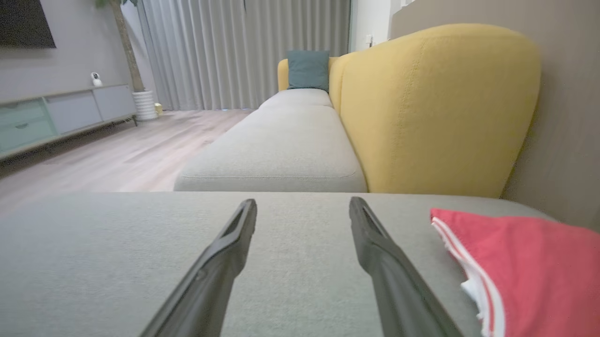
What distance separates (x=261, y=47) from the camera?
3.332 metres

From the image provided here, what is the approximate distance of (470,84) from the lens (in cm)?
44.2

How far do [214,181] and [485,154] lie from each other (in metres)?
0.660

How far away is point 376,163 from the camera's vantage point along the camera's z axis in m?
0.611

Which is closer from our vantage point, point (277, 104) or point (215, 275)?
point (215, 275)

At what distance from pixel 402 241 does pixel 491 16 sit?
73.6cm

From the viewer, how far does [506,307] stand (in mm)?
189

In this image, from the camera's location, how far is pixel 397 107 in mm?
505

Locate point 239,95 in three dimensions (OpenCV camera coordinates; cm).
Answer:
(-95.7, -145.5, 363.4)

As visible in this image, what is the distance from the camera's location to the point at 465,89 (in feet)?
1.464

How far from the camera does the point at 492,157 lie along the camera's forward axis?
1.648 feet

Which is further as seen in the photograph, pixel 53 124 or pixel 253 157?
pixel 53 124

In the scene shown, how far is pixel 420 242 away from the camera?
31.3 centimetres

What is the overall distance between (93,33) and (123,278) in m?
3.514

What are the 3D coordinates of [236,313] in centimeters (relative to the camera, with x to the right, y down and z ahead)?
(-6.3, 12.5, 22.7)

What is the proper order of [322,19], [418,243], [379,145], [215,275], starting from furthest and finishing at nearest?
[322,19], [379,145], [418,243], [215,275]

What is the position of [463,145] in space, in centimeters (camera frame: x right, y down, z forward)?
(35.2, -9.0, 49.2)

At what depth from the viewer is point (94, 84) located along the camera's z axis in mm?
2427

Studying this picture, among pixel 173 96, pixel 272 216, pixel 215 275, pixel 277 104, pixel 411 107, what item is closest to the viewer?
pixel 215 275

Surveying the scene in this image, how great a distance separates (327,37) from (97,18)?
2799 mm

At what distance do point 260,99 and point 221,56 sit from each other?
2.657 feet

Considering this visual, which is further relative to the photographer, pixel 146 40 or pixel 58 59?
pixel 146 40

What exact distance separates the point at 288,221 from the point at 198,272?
291mm
